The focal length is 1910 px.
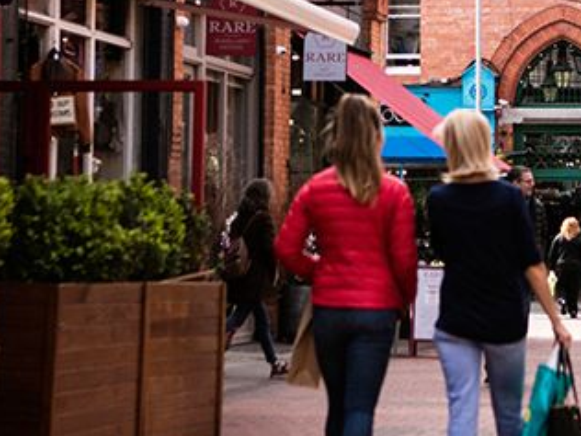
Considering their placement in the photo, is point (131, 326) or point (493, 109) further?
point (493, 109)

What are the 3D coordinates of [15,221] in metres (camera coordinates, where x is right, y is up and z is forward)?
(-1.22, -0.01, 8.63)

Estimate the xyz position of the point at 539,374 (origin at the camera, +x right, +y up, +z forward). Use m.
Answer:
(1.04, -0.66, 7.96)

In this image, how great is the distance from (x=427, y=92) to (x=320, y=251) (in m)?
30.6

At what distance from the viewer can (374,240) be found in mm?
7956

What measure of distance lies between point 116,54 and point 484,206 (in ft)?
33.8

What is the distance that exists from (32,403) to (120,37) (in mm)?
9527

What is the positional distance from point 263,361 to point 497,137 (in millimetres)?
21096

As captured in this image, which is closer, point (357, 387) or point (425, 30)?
point (357, 387)

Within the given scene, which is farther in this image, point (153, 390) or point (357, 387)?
point (153, 390)

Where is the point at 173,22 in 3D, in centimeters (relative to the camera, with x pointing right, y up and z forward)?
(-113, 190, 1863)

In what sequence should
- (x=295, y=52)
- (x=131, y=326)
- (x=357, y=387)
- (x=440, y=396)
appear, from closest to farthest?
(x=357, y=387) → (x=131, y=326) → (x=440, y=396) → (x=295, y=52)

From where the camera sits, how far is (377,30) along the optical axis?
28114 millimetres

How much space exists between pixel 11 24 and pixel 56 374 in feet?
21.3

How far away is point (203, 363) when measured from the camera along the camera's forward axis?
10371 mm

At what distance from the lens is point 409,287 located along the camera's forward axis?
8.04 m

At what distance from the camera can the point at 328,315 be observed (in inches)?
312

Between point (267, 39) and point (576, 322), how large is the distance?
7.78m

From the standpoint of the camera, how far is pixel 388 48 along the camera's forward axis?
3960cm

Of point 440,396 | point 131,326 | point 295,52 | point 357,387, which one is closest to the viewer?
point 357,387

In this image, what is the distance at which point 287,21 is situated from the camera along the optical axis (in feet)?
42.7

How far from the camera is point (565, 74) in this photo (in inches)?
1504

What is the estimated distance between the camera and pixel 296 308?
19.3 meters
